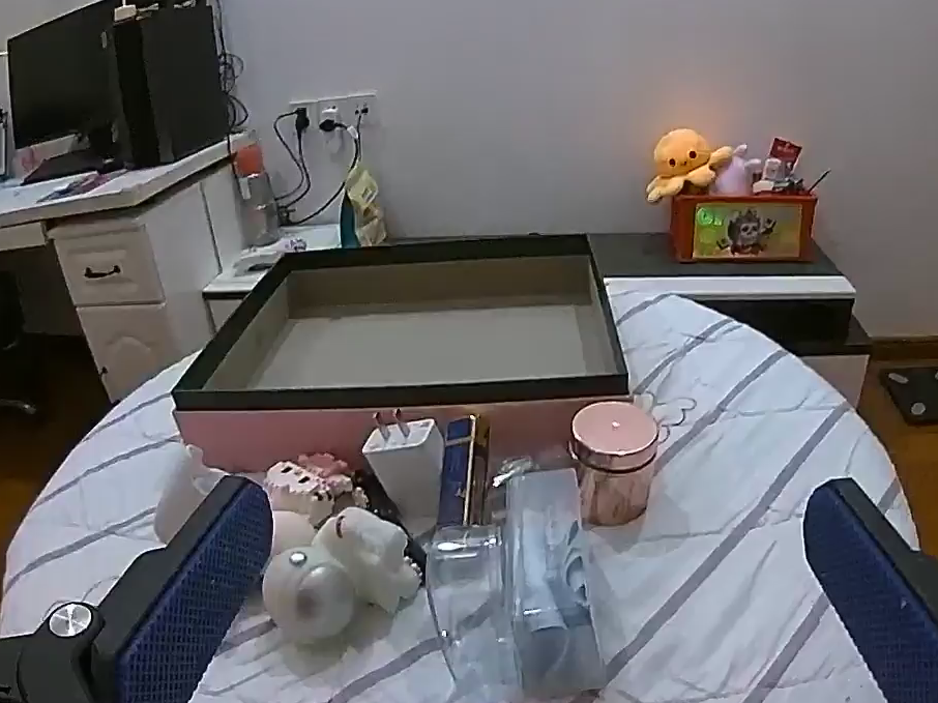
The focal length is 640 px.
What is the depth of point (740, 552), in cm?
29.1
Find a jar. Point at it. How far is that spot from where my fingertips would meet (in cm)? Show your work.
Where the fingertips would meet: pixel (537, 479), depth ≈ 12.9 cm
Jar: pixel (611, 437), depth ≈ 31.4 cm
Ahead = object depth − fingertip depth = 31.4 − 12.9 = 18.5 cm
Right of the fingertips ≈ 3.8 cm
Down from the fingertips ≈ 3.0 cm
Straight-line distance = √(ahead² + right² + down²) = √(18.5² + 3.8² + 3.0²) = 19.1 cm
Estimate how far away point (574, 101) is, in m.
1.50
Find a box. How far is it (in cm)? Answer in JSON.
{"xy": [766, 227], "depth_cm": 136.9}
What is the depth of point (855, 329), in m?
1.33
